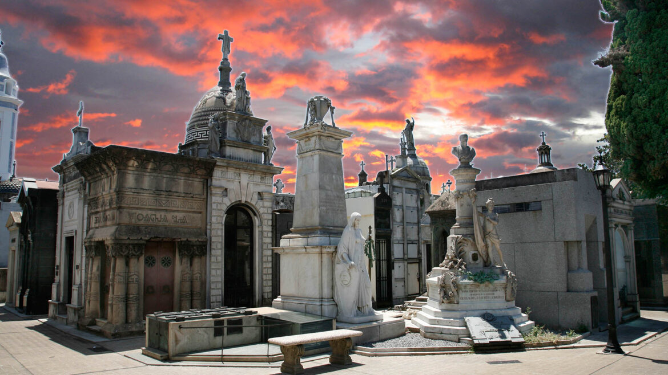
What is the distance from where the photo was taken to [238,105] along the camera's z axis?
1669 cm

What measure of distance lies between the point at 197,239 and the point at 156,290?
6.29 ft

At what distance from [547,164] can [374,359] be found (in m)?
12.3

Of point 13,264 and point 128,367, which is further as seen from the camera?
point 13,264

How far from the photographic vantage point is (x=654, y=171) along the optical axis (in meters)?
16.3

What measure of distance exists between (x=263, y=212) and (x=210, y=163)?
102 inches

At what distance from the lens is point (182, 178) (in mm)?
14586

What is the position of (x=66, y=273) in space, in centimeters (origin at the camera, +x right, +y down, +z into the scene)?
(-969, 311, 1694)

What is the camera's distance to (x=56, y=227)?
18500 millimetres

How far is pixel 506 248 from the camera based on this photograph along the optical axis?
14.7 meters

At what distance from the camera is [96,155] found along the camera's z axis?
45.0ft

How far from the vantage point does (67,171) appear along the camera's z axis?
17.4 metres

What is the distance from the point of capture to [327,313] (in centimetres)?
1039

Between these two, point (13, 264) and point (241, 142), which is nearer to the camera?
point (241, 142)

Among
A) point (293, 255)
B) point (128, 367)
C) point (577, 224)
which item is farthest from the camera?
point (577, 224)

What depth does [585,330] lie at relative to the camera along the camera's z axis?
1274 centimetres

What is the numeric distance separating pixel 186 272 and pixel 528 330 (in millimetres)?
9743

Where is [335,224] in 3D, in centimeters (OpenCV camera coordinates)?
(3, 90, 1127)

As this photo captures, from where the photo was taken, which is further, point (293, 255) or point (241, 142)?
point (241, 142)

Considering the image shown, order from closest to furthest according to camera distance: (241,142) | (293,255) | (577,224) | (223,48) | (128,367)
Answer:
(128,367)
(293,255)
(577,224)
(241,142)
(223,48)

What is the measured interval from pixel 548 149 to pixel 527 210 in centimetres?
501

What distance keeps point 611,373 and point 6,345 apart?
44.6ft

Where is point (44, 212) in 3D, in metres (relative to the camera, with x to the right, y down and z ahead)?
(-11.47, 0.99, 18.55)
